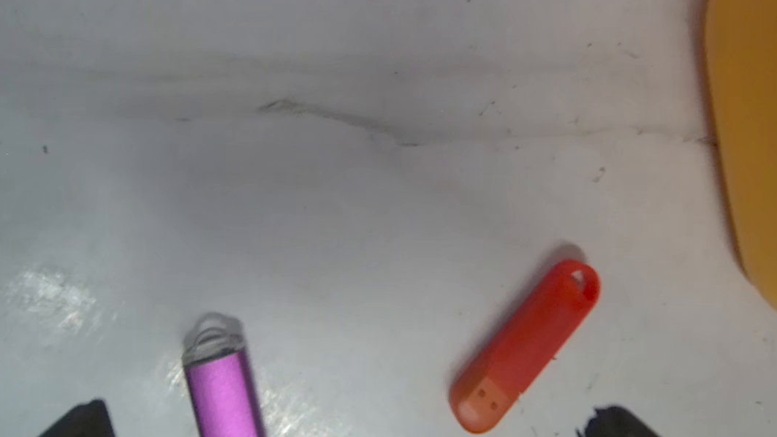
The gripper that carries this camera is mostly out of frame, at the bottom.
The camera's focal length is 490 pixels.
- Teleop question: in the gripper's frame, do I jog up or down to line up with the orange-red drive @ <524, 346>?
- Down
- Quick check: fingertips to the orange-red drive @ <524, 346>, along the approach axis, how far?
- 5.3 centimeters
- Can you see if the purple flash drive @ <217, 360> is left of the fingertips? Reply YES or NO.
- YES
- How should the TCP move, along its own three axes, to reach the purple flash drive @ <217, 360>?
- Left: 3.9 centimeters, down: 2.3 centimeters, forward: 3.7 centimeters
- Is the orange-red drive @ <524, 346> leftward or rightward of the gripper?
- Right
